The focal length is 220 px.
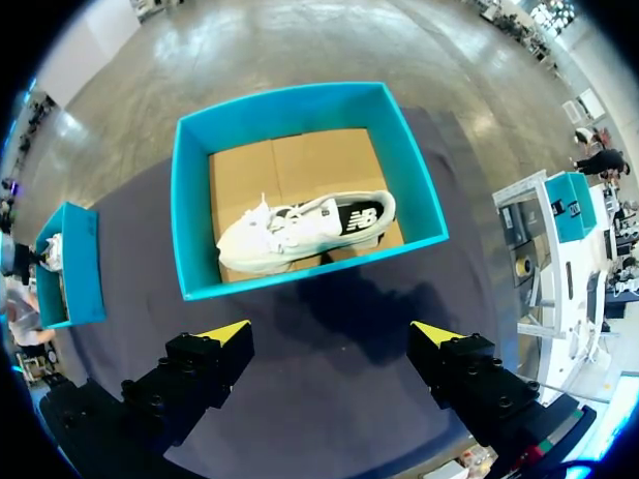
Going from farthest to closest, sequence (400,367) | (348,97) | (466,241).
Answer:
(466,241) → (400,367) → (348,97)

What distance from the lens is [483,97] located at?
5.180 feet

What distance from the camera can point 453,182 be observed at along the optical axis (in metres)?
0.438

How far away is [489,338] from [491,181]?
1.615 metres

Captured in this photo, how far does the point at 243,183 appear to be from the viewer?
1.324ft

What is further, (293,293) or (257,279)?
(293,293)

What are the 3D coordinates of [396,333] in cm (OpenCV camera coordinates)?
(14.9, 18.3, 37.8)

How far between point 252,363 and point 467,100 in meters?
2.639

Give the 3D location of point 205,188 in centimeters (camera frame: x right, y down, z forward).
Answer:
(-22.4, -10.0, 37.7)

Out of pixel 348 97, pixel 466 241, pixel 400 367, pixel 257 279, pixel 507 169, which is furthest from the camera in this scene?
pixel 507 169

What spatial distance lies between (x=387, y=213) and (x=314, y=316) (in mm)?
219

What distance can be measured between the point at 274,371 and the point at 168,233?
35.5 cm

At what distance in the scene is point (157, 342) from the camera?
0.342 meters

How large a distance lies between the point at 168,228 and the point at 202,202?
0.392ft

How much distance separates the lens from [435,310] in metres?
0.388

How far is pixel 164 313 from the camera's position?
1.164ft

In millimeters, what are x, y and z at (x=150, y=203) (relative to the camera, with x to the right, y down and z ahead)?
(-394, -87, 389)

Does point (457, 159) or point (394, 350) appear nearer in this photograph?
point (394, 350)

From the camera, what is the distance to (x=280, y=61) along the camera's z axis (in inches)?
56.33

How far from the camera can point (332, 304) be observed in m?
0.381

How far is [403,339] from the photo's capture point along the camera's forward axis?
1.235ft

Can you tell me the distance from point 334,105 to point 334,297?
359 mm
